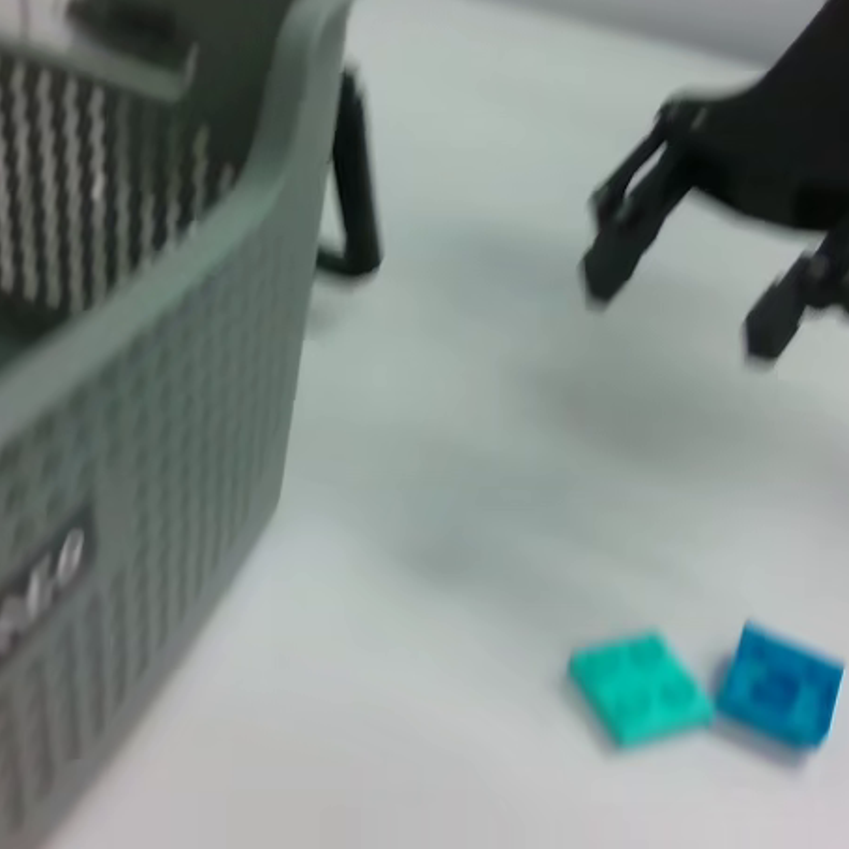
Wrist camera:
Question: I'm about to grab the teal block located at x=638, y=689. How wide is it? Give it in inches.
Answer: About 1.3 inches

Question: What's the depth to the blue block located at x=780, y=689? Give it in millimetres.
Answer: About 348 millimetres

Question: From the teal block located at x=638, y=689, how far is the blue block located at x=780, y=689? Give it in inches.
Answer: About 1.8 inches

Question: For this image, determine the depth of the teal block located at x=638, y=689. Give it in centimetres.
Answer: About 34.2 centimetres

